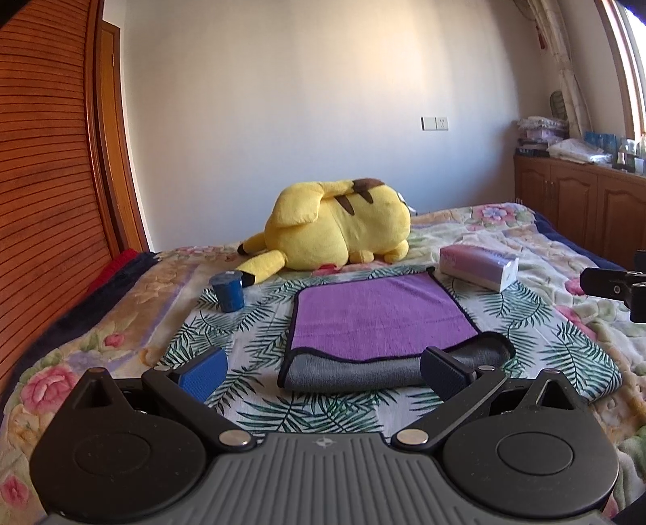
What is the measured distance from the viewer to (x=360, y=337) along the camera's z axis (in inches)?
17.10

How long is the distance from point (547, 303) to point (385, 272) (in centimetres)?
34.9

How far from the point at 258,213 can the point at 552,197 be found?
174.6 centimetres

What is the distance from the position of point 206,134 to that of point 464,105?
61.79 inches

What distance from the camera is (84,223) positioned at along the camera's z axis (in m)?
0.64

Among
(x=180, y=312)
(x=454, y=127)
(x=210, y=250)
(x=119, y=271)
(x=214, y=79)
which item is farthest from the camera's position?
(x=454, y=127)

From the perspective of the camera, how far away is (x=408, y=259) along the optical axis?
767 mm

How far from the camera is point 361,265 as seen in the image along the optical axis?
745 millimetres

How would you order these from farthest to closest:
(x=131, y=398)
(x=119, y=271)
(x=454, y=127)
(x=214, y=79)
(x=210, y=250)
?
(x=454, y=127), (x=214, y=79), (x=210, y=250), (x=119, y=271), (x=131, y=398)

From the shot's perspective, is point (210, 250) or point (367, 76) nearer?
point (210, 250)

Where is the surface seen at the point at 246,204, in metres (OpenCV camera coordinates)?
(-0.477, -0.448, 1.716)

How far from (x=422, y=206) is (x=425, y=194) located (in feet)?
0.27

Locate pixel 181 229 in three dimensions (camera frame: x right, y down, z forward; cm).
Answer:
(-93.3, -32.5, 175.9)

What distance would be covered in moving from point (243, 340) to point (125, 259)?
0.62 metres

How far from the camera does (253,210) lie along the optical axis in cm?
173.2

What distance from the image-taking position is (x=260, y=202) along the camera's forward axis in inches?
67.52

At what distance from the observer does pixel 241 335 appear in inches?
18.88

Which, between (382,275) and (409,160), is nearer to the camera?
(382,275)

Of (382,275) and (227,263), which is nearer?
(382,275)

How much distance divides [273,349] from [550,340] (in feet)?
1.38

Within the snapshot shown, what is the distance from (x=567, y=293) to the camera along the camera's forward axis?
487mm

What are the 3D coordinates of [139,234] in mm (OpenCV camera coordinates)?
(-1198, -286, 1640)

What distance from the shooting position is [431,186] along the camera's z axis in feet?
5.55
